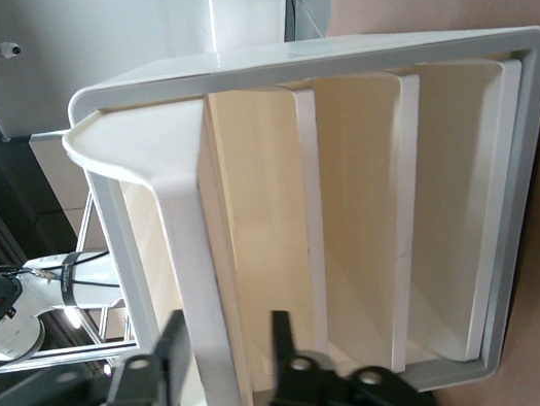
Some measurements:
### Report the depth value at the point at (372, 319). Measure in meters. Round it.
0.37

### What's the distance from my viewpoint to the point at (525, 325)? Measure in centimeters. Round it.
31

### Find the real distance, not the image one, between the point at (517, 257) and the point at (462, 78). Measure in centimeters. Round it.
14

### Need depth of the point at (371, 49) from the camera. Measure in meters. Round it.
0.23

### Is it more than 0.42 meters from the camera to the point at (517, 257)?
no

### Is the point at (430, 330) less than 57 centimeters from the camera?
yes

